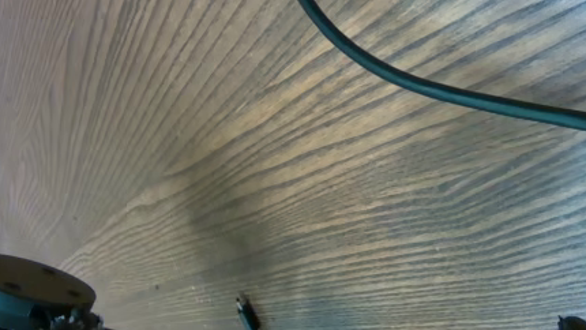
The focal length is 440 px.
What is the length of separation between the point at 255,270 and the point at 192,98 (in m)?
0.113

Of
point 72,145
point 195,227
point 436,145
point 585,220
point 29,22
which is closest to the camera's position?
point 585,220

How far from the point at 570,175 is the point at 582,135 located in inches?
0.55

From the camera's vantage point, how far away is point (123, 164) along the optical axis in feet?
1.172

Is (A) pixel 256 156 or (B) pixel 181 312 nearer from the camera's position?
(A) pixel 256 156

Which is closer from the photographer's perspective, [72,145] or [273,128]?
[273,128]

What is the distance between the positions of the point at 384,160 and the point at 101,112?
0.250m

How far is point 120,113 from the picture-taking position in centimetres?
32.7

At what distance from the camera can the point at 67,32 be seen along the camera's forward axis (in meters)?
0.336

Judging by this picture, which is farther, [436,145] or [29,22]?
[29,22]

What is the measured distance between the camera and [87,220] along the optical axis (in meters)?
0.467

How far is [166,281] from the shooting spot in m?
0.392

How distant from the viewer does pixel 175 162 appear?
301 mm

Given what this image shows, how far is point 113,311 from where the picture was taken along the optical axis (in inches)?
21.15

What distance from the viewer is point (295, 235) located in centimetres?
24.2

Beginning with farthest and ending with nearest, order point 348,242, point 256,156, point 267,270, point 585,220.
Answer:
point 267,270, point 256,156, point 348,242, point 585,220

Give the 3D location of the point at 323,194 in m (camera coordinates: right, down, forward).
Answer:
(0.015, 0.014, 0.214)

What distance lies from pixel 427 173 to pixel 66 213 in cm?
45.4

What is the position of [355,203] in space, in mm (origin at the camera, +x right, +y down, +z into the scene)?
(29, 18, 202)

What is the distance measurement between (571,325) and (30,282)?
21.2cm

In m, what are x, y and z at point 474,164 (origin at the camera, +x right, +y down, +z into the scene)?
(0.066, 0.000, 0.154)

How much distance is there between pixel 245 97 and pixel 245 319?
0.531 feet

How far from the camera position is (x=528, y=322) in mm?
162
